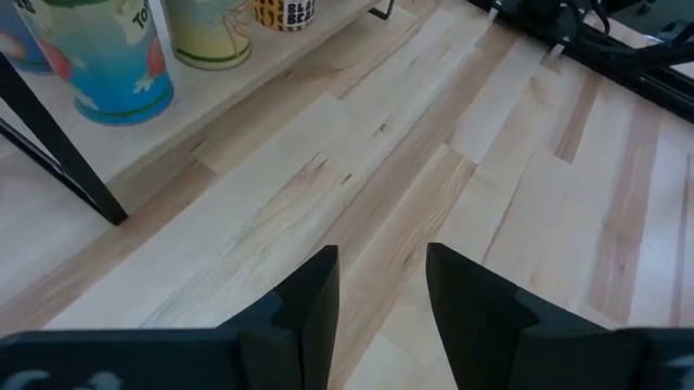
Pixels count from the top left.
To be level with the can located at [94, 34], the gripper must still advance 117 mm.
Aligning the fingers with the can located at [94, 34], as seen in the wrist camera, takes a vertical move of 76 mm up.
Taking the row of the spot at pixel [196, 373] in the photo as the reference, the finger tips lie above it.
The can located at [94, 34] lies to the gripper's left.
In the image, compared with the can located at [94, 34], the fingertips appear lower.
